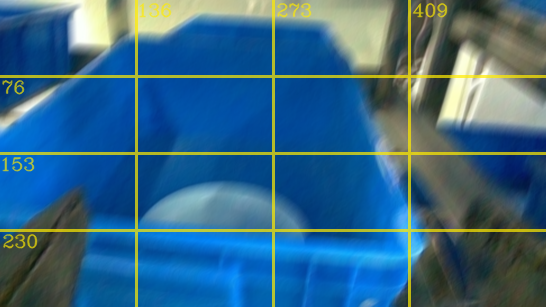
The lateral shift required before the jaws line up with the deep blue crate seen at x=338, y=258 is 1.9 in to the right.
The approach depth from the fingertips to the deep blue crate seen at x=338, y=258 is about 3.9 in.
